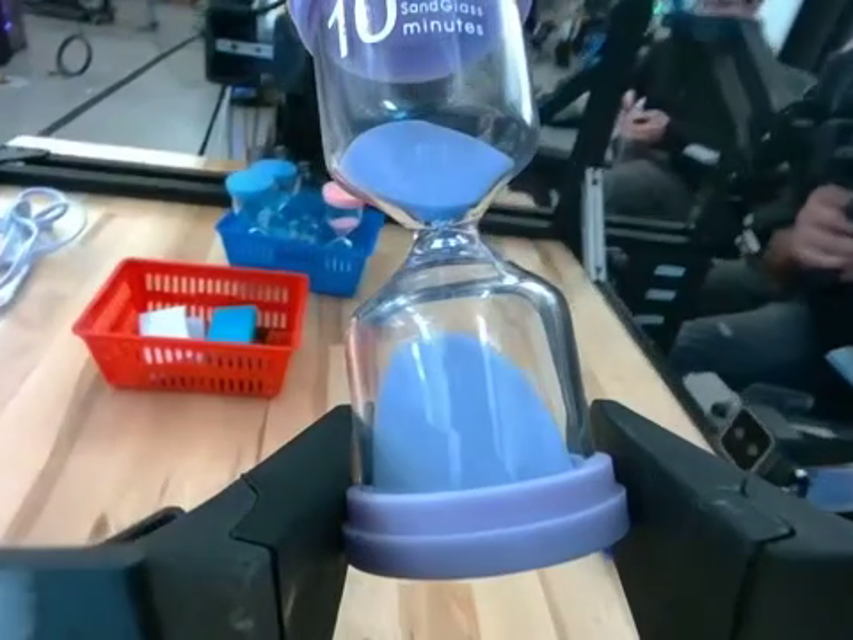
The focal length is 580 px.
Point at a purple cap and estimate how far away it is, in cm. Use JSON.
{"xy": [516, 527], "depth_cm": 7.0}
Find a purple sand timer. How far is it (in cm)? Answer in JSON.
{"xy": [487, 495], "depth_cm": 7.1}
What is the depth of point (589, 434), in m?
0.087
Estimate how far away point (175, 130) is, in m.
3.085
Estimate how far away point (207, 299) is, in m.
0.485
